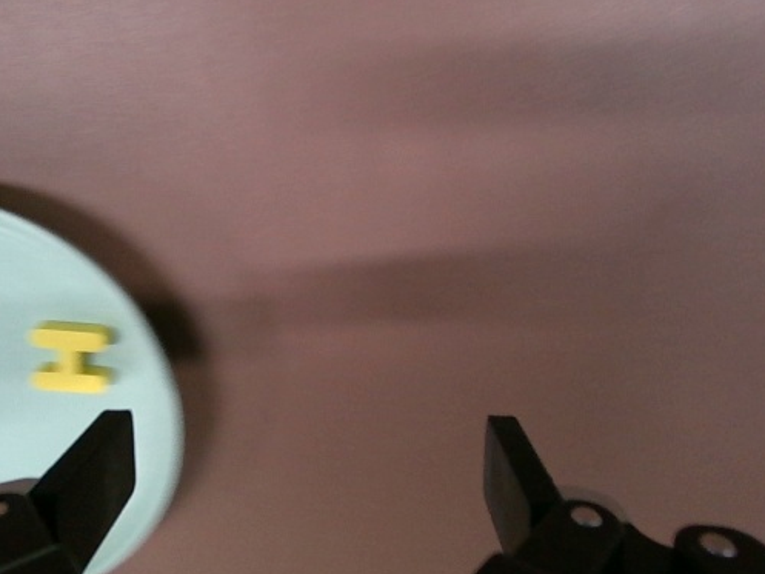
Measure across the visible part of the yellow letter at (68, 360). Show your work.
Real span ~ 3.1 cm
Opposite edges: (68, 391), (70, 322)
Span in the image = sqrt((70 - 68)**2 + (391 - 322)**2) = 69 px
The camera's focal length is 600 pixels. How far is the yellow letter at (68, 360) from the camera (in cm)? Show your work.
Depth = focal length * real span / span in the image = 600 * 3.1 / 69 = 27.0 cm
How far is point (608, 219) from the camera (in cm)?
25.5
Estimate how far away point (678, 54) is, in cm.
23.7
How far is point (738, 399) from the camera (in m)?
0.280
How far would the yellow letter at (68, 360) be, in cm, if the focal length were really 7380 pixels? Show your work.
Depth = focal length * real span / span in the image = 7380 * 3.1 / 69 = 331.6 cm
